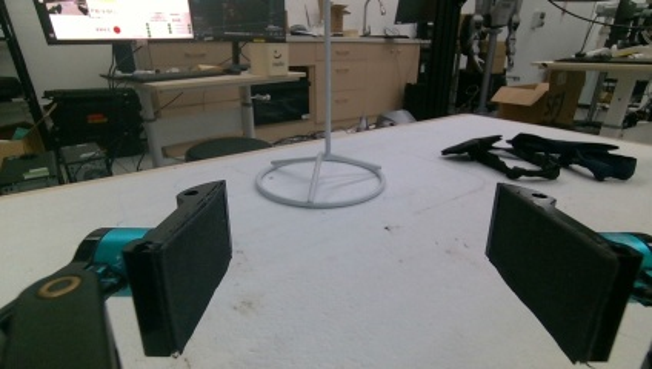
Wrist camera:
depth from camera for the surface at [220, 116]
Report lengths in meters. A rough figure will do.
Approx. 1.9 meters

Looking at this photo, what's the depth of the surface at [477, 66] (meters)? A rough figure will do.
Approx. 3.4 meters

Can you tell me which is farther away, the surface at [277, 212] or the surface at [549, 51]?
The surface at [549, 51]

Distance from camera to the surface at [335, 20]: does it exceed 7.1 meters?
No

